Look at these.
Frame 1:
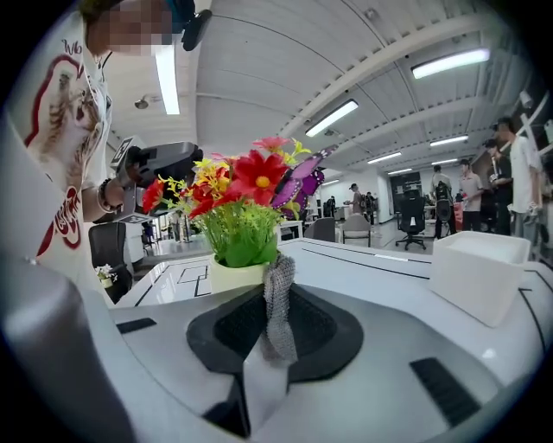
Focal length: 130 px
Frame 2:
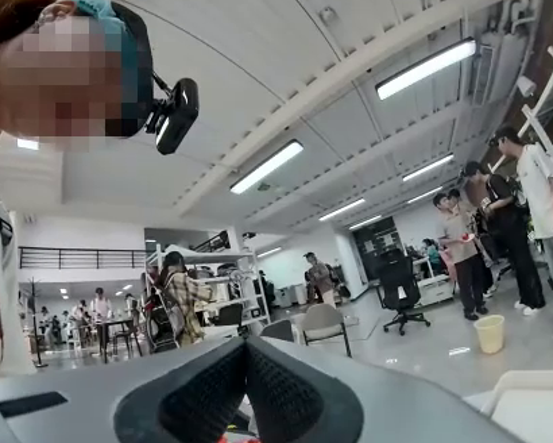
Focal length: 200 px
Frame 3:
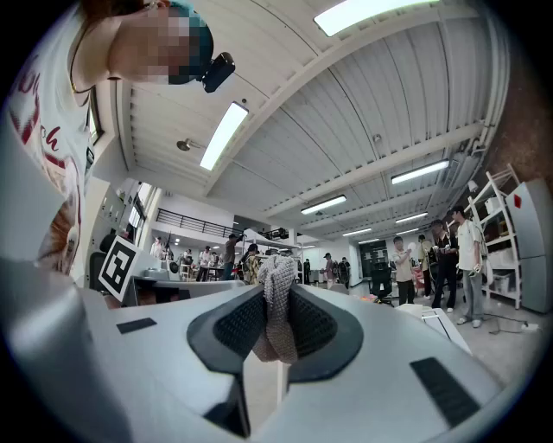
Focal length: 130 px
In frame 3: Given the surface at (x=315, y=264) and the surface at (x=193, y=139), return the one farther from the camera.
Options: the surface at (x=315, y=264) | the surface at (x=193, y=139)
the surface at (x=315, y=264)
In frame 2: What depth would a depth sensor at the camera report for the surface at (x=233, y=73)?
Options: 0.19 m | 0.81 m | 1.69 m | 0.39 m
1.69 m
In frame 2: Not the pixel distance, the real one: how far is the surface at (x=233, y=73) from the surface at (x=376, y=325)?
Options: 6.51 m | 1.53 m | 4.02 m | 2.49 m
4.02 m
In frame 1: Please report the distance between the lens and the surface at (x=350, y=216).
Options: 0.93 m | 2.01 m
2.01 m
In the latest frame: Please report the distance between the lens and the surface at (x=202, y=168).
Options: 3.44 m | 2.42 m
2.42 m
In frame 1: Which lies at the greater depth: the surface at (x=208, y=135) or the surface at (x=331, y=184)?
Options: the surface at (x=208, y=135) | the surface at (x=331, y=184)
the surface at (x=331, y=184)
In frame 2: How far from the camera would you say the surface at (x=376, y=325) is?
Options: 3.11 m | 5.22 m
3.11 m
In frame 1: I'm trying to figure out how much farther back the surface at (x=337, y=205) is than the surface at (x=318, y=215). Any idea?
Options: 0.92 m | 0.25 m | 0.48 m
0.92 m
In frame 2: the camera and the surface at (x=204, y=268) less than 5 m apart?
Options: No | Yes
Yes
